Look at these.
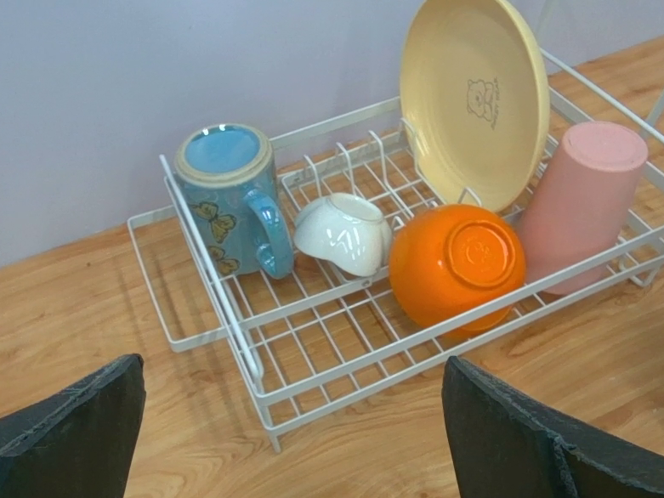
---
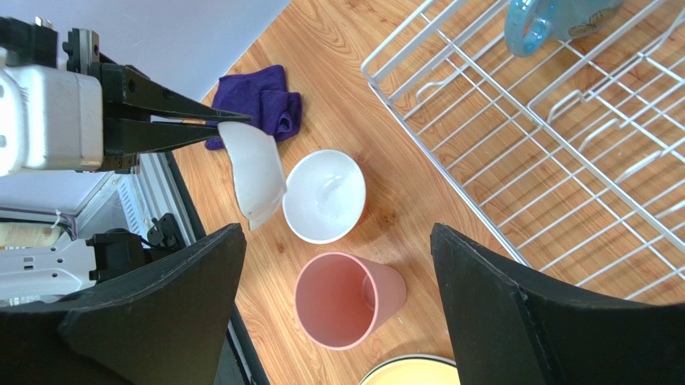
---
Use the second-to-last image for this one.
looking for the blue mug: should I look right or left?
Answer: left
